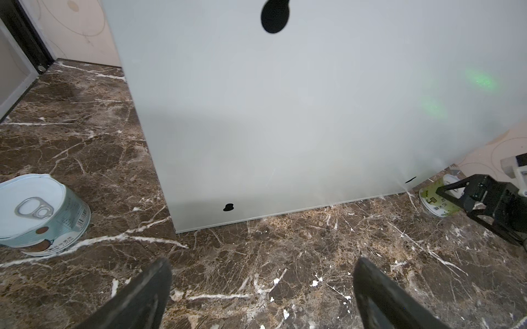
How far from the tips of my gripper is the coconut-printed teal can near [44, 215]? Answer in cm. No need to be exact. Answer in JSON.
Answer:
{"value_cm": 26}
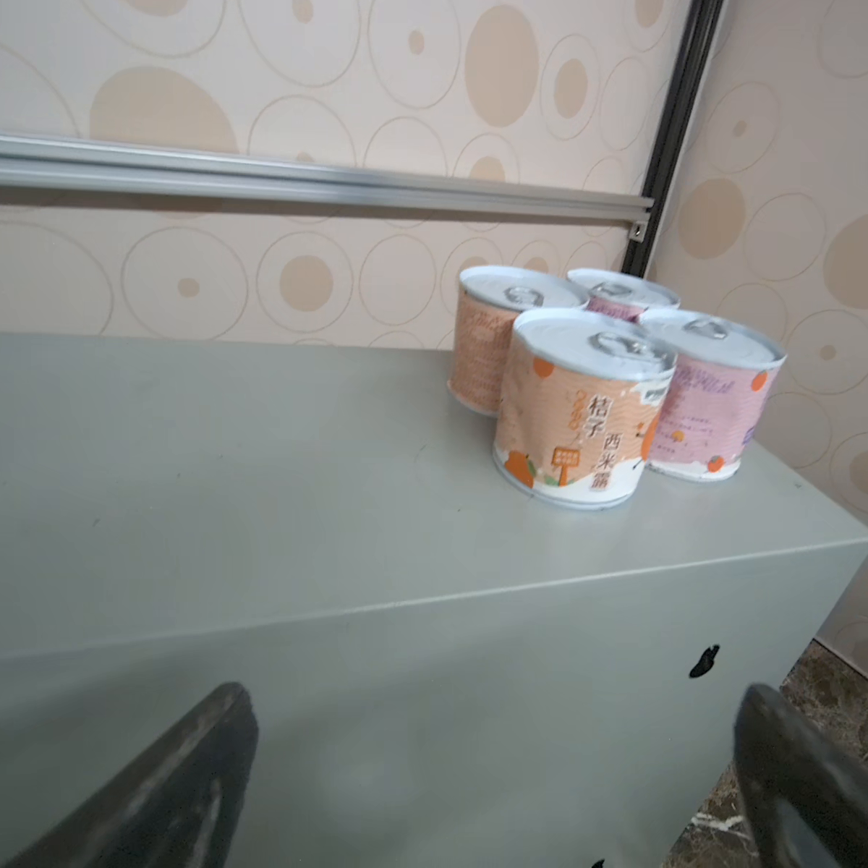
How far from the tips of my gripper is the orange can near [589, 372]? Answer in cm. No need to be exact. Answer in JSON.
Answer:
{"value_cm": 12}
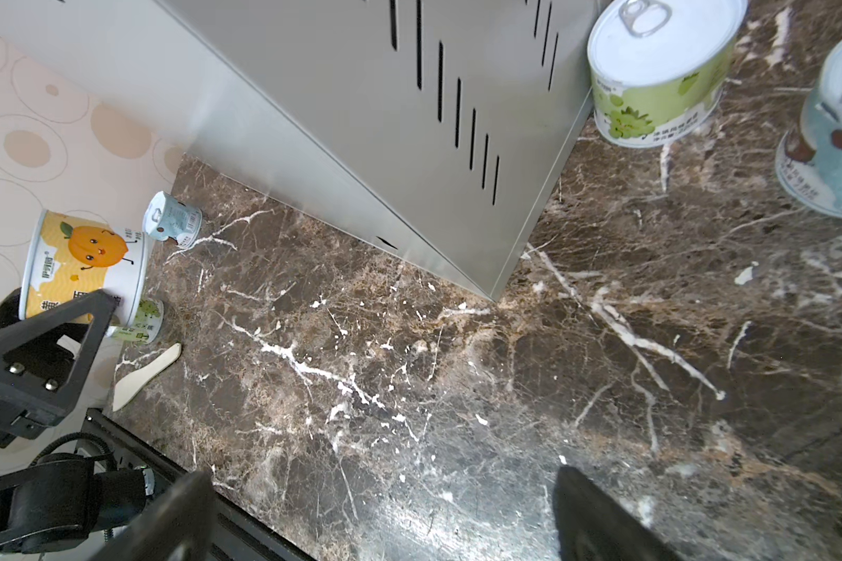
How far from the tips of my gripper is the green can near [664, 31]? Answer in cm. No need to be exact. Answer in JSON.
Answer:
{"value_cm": 28}
